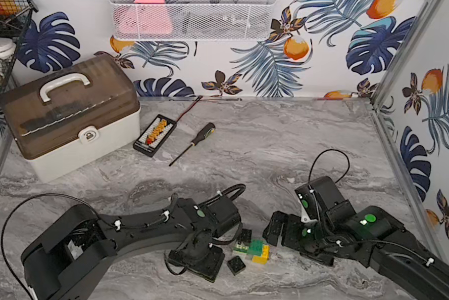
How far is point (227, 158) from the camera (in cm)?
109.1
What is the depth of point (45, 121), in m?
0.892
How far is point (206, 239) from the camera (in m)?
0.644
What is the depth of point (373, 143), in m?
1.123
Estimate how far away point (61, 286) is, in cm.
46.8
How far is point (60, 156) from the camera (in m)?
0.937
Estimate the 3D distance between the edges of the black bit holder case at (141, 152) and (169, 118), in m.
0.139
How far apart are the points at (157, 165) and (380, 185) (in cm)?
61.7
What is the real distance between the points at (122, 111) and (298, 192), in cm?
52.7
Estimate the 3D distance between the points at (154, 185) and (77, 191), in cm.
21.0
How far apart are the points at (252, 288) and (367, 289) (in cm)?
26.2
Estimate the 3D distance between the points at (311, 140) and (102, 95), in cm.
63.1
